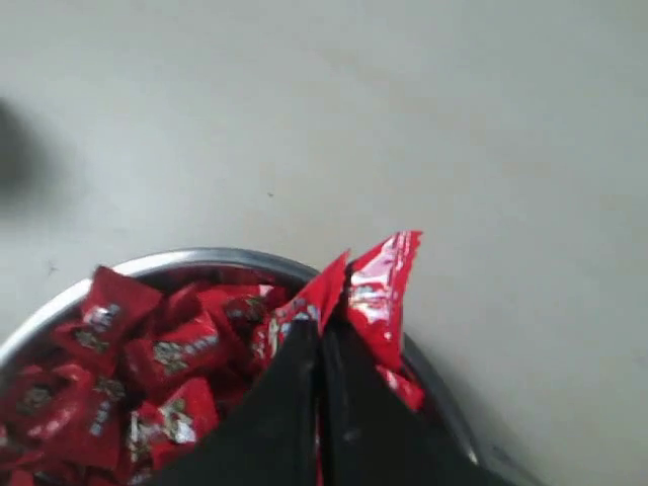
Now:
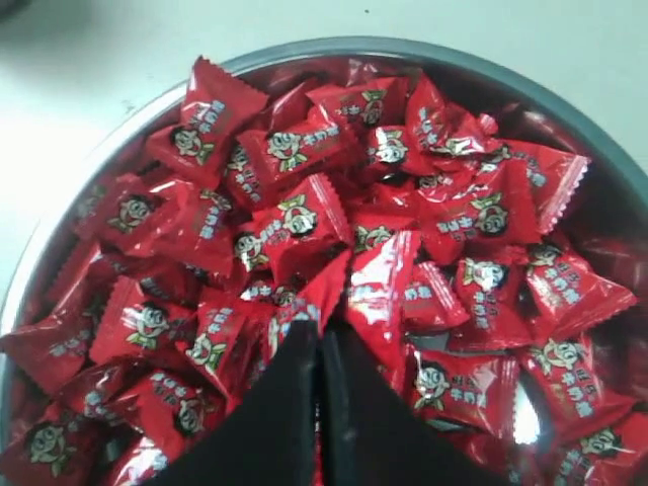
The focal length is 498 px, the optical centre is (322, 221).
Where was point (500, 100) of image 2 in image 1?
hidden
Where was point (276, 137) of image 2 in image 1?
[161, 346]
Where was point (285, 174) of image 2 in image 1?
[168, 377]
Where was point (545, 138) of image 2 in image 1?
hidden
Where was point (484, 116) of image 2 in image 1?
hidden
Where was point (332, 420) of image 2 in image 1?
on the gripper
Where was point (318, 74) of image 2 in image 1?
[211, 274]
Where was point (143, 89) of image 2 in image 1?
[67, 252]
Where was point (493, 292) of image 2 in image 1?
out of view
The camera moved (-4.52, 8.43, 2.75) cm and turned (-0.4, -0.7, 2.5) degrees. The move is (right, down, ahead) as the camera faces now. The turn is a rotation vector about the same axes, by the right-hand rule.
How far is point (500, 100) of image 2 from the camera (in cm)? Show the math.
In image 1: hidden, so can't triangulate
Depth ≈ 18.6 cm
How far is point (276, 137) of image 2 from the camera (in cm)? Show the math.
In image 1: (161, 346)
Lens distortion: small
With the camera's turn undone = (161, 346) rotated by (0.4, 0.7, -2.5) degrees = (173, 349)
Parallax in y = 349 − 137 = 212 px
Pixels from centre = 349 − 221 = 128 px
Depth = (focal length × move down − pixels from centre × move ahead) / parallax = (498 × 8.43 − 128 × 2.75) / 212 = (4198.14 − 352) / 212 = 3846.14 / 212 = 18.1 cm
